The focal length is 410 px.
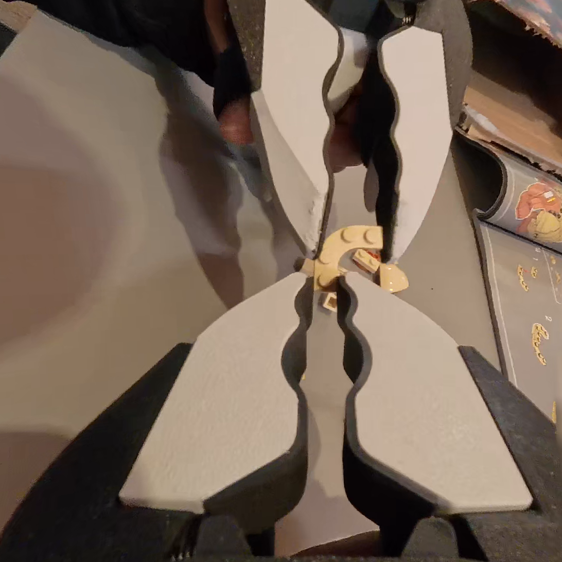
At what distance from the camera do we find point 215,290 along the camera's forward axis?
0.204 metres

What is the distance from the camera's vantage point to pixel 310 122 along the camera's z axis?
0.140 meters

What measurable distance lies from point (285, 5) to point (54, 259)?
13.4cm

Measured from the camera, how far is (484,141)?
0.377 meters

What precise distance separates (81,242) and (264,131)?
0.339ft

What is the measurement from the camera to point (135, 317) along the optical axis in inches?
7.23

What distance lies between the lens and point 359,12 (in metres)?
0.166

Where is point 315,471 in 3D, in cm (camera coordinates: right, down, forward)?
(1.6, 8.2, 17.2)

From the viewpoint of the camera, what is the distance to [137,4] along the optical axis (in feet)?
0.814

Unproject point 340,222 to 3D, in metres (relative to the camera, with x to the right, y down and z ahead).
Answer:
(0.040, -0.036, 0.262)

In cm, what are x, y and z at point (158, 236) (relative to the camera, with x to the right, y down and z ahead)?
(-5.6, -2.0, 21.0)

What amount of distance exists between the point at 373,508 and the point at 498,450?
0.024 metres

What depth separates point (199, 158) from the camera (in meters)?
0.247

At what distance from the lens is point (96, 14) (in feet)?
0.853

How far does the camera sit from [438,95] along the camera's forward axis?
0.506 ft
